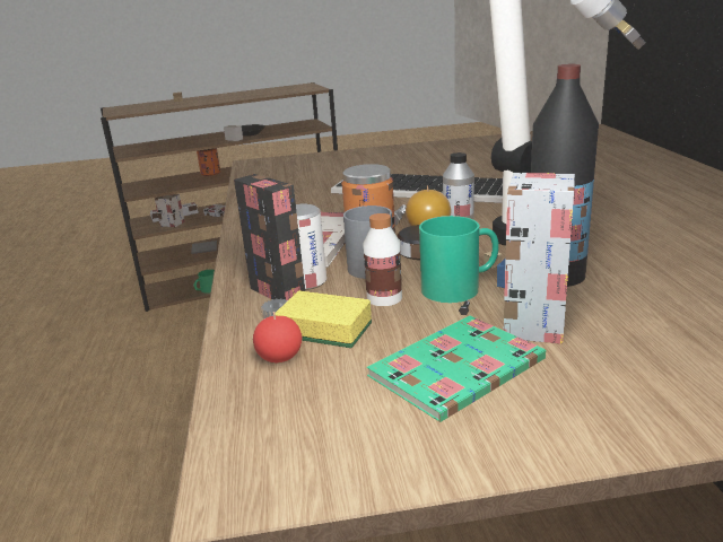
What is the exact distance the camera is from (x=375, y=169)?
1105mm

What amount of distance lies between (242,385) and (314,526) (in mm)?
243

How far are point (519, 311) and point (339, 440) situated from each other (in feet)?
0.954

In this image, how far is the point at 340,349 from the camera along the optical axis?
0.830 m

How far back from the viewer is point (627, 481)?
0.599 meters

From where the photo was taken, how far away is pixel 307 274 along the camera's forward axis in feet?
3.229

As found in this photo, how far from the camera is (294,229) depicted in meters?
0.918

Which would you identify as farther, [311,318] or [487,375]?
[311,318]

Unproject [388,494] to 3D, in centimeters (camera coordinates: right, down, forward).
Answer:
(2.5, 20.6, 59.1)

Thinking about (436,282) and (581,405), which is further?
(436,282)

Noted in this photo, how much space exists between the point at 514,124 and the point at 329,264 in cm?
37.7

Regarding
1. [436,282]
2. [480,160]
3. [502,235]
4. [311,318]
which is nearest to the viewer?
[311,318]

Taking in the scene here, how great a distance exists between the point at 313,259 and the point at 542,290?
356mm

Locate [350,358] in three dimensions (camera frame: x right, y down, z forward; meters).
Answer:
(-0.014, 0.111, 0.808)

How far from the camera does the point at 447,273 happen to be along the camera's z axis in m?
0.909

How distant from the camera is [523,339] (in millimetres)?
819

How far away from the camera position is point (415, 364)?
76.4cm
